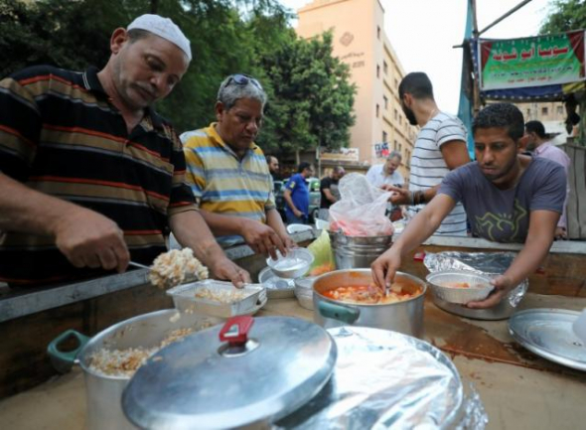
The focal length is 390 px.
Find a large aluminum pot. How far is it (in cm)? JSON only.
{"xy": [366, 312], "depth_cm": 85.8}
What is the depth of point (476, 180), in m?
1.409
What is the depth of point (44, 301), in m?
0.858
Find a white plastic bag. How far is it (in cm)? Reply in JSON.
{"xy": [360, 209], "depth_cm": 142.1}
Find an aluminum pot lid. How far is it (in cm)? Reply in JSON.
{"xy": [231, 374], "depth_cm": 54.5}
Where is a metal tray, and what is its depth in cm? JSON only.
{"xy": [213, 306], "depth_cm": 93.1}
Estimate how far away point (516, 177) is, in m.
1.350
